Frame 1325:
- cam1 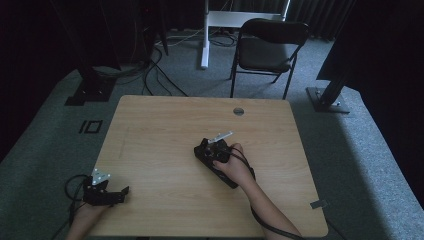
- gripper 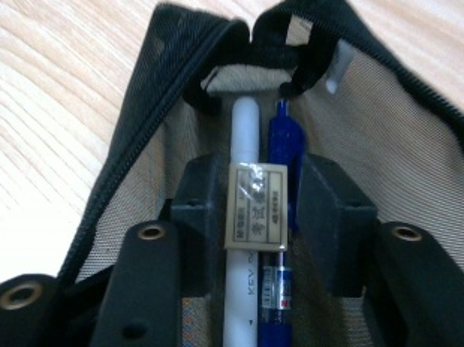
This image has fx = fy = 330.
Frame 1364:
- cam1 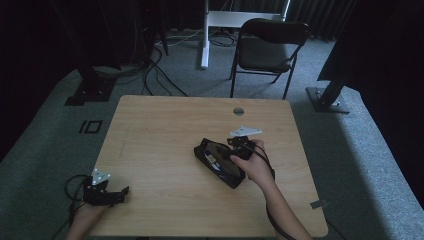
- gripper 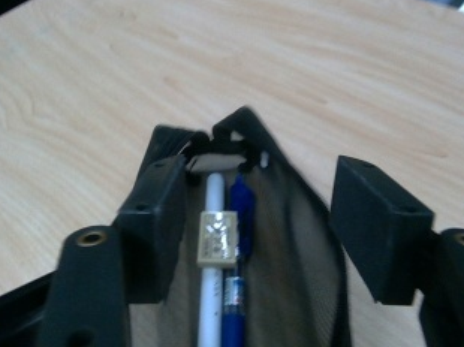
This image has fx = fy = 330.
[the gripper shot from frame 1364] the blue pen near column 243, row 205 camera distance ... 22.0 centimetres.
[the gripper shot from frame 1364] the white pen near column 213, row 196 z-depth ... 22.4 centimetres.
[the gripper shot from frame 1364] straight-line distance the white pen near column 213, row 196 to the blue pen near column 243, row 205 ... 2.1 centimetres.
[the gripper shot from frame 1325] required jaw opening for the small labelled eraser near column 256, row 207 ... 1.8 centimetres.
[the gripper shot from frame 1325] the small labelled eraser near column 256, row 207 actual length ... 2.8 centimetres.
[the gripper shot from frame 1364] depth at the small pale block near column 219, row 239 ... 20.0 centimetres.
